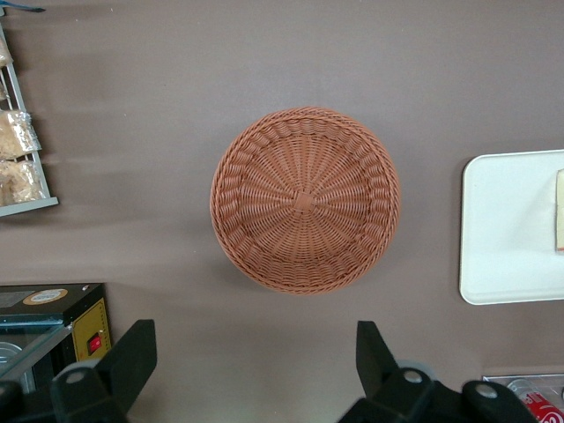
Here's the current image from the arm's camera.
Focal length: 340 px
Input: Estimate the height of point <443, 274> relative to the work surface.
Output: 0.000 meters
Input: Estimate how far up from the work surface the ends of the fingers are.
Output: 0.423 meters
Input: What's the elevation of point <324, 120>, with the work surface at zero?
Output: 0.055 meters
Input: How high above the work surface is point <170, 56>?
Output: 0.000 meters
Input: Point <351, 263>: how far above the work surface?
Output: 0.041 meters
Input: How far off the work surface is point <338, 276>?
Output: 0.047 meters
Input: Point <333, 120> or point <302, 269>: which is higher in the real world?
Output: point <333, 120>
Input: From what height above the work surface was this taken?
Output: 0.574 meters
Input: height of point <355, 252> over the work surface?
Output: 0.032 meters
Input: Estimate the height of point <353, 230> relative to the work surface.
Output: 0.016 meters
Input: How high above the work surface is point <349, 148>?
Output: 0.024 meters
